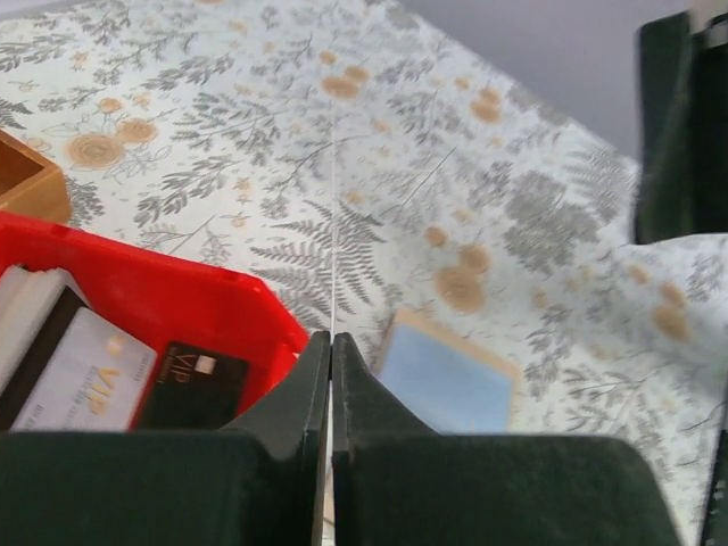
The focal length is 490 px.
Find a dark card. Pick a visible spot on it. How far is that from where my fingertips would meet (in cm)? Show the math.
Where the fingertips would meet: pixel (333, 339), depth ≈ 14.9 cm
Dark card: pixel (198, 381), depth ≈ 29.7 cm
Forward = object depth - fingertip depth = 29.7 - 14.9 = 14.8 cm
Right of the fingertips ≈ -8.4 cm
Down from the fingertips ≈ 4.4 cm
Straight-line distance = √(forward² + right² + down²) = √(14.8² + (-8.4)² + 4.4²) = 17.6 cm
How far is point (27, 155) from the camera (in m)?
0.31
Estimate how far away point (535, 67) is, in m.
0.68
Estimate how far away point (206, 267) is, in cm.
25.7
